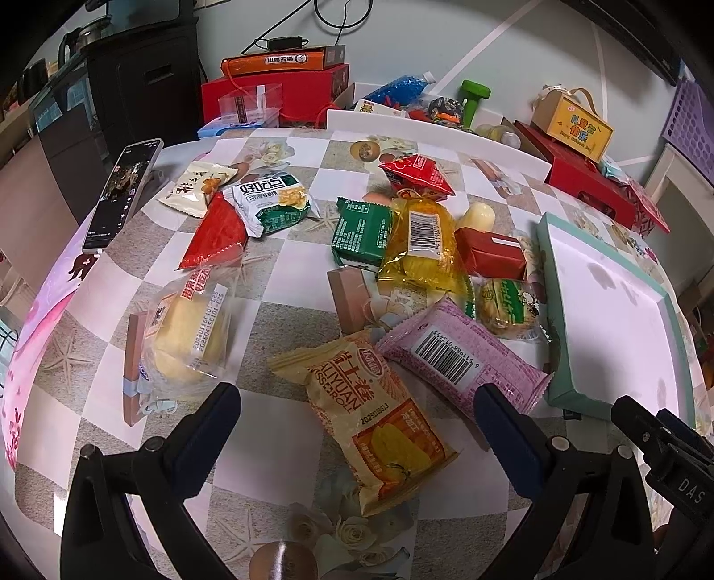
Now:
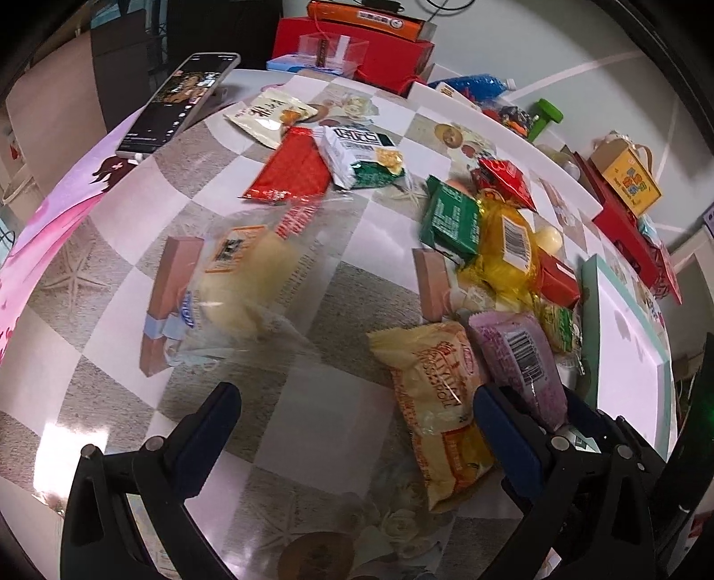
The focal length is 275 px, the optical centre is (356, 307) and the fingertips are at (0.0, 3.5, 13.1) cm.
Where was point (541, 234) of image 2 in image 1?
[469, 214]
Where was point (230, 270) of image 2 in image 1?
[156, 332]
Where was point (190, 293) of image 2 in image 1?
[143, 355]
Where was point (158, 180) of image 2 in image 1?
[113, 270]
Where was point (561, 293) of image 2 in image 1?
[502, 266]
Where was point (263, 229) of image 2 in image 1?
[175, 294]
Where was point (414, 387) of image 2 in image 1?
[319, 399]
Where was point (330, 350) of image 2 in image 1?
[259, 379]
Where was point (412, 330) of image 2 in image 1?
[319, 347]
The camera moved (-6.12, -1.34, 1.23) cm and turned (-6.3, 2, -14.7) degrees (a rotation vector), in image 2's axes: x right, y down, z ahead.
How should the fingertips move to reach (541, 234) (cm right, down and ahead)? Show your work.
In image 1: (469, 214)
Lens distortion: too large to triangulate
Depth ≈ 22.3 cm
Right of the camera ≈ 18.6 cm
Down from the camera ≈ -7.3 cm
Offset = (right, down, depth) - fingertips = (18.6, -7.3, 22.3) - (0.0, 3.5, 13.1) = (18.6, -10.8, 9.2) cm
Would the fingertips close on that exact spot? no
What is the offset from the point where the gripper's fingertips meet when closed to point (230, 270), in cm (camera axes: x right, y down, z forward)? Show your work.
In image 1: (156, 332)
Lens distortion: too large to triangulate
Depth ≈ 11.3 cm
Right of the camera ≈ -5.6 cm
Down from the camera ≈ -1.6 cm
Offset = (right, down, depth) - fingertips = (-5.6, -1.6, 11.3) - (0.0, 3.5, 13.1) = (-5.6, -5.1, -1.8) cm
Would the fingertips close on that exact spot? no
